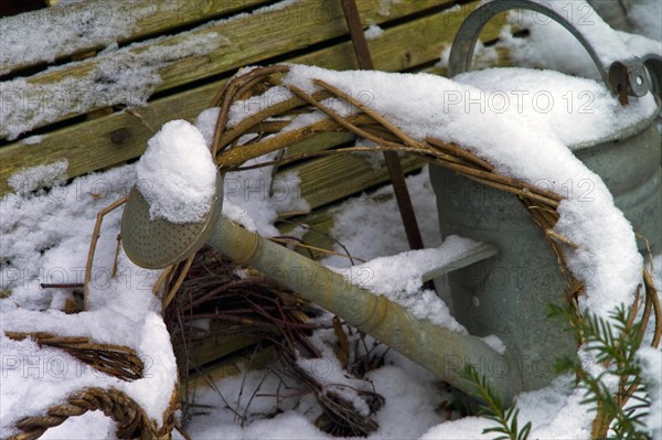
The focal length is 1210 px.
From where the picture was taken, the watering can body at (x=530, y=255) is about one hundred twelve centimetres away.
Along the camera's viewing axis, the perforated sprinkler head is ninety-six centimetres out.
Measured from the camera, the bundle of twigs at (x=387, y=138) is one hundred eight centimetres away.
